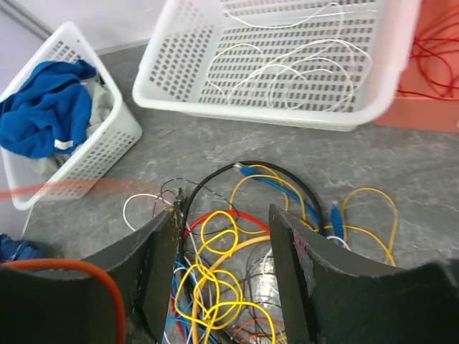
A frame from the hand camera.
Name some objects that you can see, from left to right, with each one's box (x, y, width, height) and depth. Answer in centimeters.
1. white plastic basket: [0, 23, 142, 187]; 47.1 cm
2. blue cloth: [0, 59, 96, 100]; 46.9 cm
3. blue cloth: [0, 234, 48, 28]; 52.6 cm
4. gray cloth: [30, 75, 83, 105]; 50.9 cm
5. white plastic basket: [133, 0, 289, 131]; 49.4 cm
6. red cable: [184, 210, 86, 29]; 38.4 cm
7. blue cable: [235, 163, 83, 61]; 39.5 cm
8. yellow cable: [341, 187, 57, 75]; 31.4 cm

